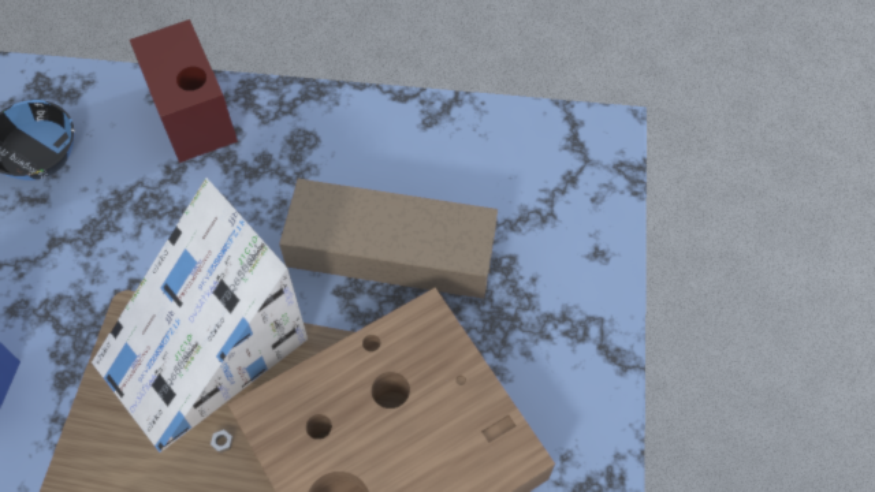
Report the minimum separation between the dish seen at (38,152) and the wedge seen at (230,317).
147 mm
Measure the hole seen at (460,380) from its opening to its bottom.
3 mm
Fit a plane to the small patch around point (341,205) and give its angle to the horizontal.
0°
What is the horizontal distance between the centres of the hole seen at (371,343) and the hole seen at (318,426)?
67 mm
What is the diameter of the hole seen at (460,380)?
7 mm
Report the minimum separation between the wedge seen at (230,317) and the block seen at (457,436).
18 mm
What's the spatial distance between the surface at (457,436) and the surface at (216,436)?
166 mm
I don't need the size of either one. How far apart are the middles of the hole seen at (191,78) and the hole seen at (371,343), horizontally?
247 mm
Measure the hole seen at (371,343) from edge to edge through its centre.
13 mm
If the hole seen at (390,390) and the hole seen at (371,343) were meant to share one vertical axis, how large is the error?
36 mm
